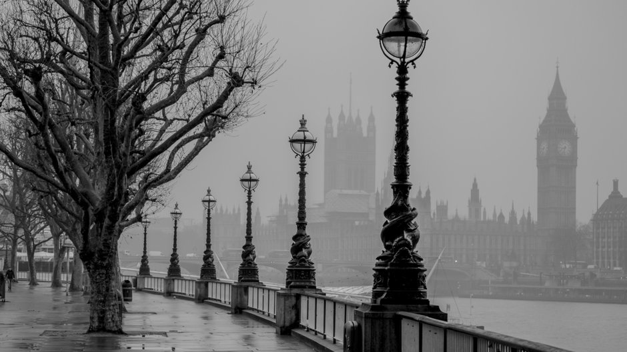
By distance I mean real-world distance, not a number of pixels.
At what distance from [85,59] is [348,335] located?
10519 millimetres

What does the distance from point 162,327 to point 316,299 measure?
6.56 m

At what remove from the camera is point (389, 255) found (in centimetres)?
1381

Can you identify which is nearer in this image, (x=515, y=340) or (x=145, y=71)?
(x=515, y=340)

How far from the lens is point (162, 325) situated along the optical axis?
25969 millimetres

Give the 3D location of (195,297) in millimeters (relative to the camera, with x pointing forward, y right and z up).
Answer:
(42594, -4834, -4971)

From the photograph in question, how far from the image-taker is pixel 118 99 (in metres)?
20.8

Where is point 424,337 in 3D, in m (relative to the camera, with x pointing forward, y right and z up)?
(11.95, 1.28, -1.85)

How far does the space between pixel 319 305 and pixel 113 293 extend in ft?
15.1

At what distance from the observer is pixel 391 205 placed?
1402cm

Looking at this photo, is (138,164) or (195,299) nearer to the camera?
(138,164)

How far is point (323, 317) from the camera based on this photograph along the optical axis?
19.5 m

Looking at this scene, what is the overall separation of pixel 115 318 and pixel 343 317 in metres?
6.27

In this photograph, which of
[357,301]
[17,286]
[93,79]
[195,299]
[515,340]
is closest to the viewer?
[515,340]

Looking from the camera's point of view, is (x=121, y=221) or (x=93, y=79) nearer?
(x=93, y=79)

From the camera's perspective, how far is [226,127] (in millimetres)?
25953

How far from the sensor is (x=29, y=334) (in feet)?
70.5

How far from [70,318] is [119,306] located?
3.14m

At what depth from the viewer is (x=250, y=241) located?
34.1 meters

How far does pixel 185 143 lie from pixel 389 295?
40.3 feet

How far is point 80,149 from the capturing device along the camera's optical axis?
41719mm

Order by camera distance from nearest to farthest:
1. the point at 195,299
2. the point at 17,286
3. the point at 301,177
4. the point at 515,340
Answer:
1. the point at 515,340
2. the point at 301,177
3. the point at 195,299
4. the point at 17,286

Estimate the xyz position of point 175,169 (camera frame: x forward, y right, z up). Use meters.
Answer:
(24.92, -3.33, 0.15)
